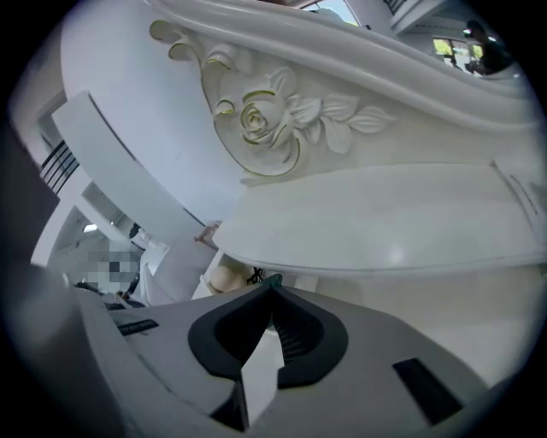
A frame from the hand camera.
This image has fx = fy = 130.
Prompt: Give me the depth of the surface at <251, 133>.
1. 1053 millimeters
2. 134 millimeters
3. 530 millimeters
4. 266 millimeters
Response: 2

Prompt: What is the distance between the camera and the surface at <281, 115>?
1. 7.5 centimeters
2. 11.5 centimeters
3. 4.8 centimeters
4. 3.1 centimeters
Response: 2

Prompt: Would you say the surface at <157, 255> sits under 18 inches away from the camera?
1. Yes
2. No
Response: 2

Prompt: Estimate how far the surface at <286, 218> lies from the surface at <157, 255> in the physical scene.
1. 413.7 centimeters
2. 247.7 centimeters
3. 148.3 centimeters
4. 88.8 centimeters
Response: 4

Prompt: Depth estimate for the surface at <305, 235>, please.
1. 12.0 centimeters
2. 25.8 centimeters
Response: 1

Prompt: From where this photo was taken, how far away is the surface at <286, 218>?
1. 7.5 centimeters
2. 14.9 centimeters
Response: 2

